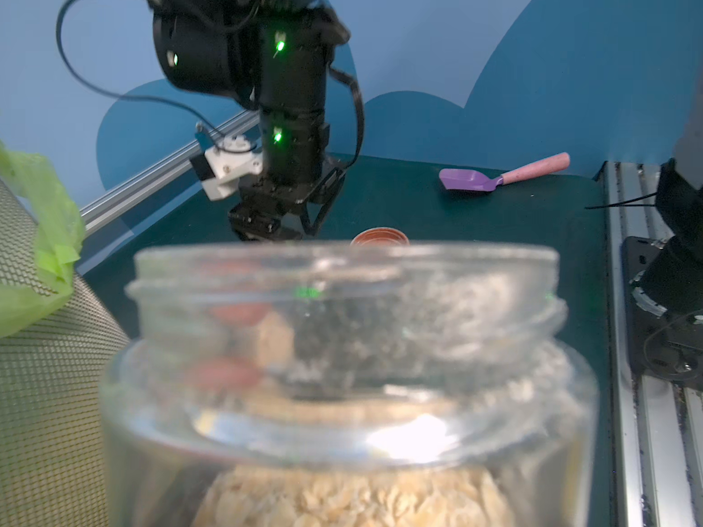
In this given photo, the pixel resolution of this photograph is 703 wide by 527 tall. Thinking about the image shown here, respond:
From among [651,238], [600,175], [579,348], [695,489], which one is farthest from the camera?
[600,175]

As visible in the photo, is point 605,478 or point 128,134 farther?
point 128,134

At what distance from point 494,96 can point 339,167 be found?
16.63 inches

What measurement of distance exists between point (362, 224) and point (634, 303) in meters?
0.35

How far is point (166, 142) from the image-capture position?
57.2cm

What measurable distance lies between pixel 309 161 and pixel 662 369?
1.221 ft

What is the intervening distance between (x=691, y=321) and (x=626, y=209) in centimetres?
21.1

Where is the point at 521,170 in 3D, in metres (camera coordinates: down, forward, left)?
(-0.148, 0.555, -0.293)

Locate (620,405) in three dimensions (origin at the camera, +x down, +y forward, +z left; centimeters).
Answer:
(12.3, 28.2, -24.6)

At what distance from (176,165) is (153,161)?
3.8 centimetres

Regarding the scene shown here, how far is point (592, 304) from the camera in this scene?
1.201ft

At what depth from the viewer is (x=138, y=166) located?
1.770 ft

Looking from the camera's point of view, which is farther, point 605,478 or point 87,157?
point 87,157

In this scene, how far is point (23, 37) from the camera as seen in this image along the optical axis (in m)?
0.38

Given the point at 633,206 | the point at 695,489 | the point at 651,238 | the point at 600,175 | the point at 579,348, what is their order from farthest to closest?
the point at 600,175 > the point at 633,206 > the point at 651,238 > the point at 579,348 > the point at 695,489

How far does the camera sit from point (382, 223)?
0.50 m

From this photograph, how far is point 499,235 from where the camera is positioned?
45.9cm

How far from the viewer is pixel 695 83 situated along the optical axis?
465mm

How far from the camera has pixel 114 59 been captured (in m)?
0.47

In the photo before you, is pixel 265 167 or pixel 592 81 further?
pixel 592 81

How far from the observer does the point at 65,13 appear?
0.41 m

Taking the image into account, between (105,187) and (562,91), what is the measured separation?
76.3cm

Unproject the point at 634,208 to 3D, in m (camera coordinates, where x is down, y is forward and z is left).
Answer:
(-0.072, 0.467, -0.408)
